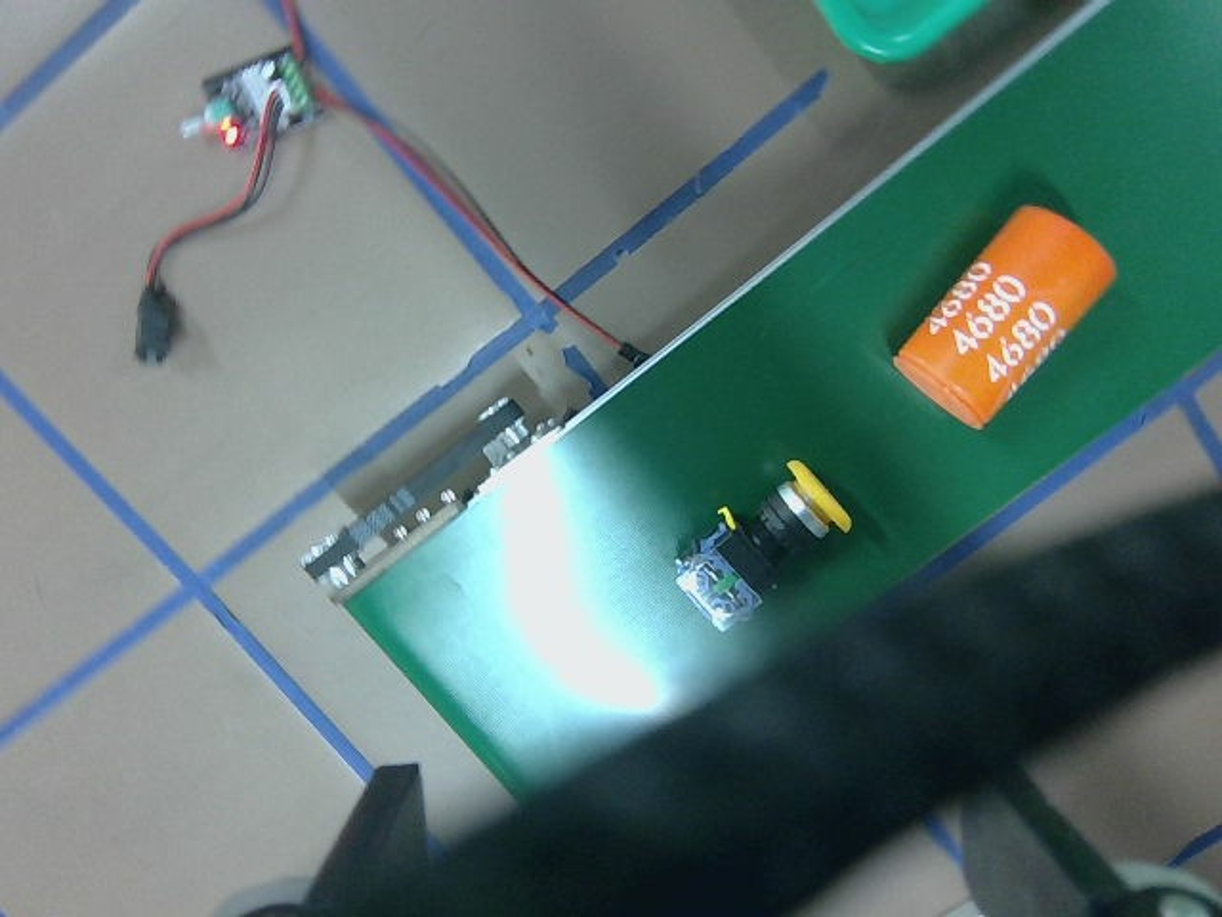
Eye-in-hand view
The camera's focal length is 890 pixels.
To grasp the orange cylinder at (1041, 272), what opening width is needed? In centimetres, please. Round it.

About 5 cm.

